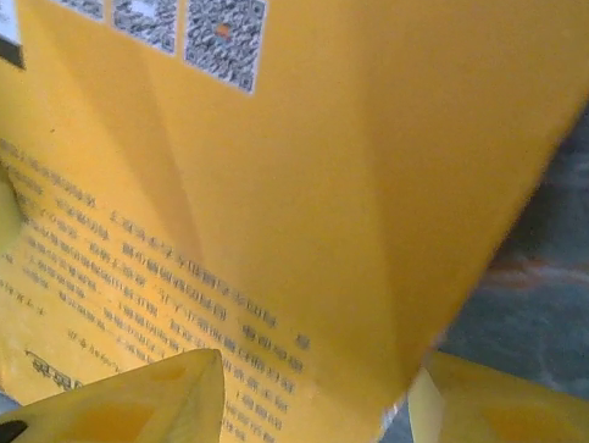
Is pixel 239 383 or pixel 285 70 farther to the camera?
pixel 239 383

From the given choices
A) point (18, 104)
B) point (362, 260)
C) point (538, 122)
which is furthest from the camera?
point (18, 104)

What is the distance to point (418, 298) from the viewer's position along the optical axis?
79 mm

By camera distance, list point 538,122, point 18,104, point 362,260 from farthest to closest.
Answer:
point 18,104 → point 362,260 → point 538,122

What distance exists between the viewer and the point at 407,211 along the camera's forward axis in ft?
0.238

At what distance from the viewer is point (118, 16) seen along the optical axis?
0.080 metres

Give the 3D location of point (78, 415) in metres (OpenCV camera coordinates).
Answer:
(-0.031, 0.028, 0.071)

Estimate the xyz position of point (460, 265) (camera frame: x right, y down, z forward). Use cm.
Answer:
(2.6, 0.7, 7.3)

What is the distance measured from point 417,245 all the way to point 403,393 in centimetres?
3.3

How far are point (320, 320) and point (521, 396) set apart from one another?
0.117ft

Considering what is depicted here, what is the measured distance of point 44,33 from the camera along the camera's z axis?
90mm

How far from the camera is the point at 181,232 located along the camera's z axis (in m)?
0.098

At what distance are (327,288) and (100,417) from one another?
0.041 metres

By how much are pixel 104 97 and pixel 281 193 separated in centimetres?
4.0

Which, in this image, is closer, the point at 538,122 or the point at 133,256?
the point at 538,122

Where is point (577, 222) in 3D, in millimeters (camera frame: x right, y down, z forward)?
(42, 0, 69)

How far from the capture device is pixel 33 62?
96 millimetres

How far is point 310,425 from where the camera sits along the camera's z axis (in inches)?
4.16

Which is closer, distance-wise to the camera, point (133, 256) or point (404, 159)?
point (404, 159)

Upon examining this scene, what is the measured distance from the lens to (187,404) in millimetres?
73

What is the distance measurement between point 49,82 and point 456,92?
0.080 m

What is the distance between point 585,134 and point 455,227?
0.86 inches

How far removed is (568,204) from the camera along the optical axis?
0.069 meters
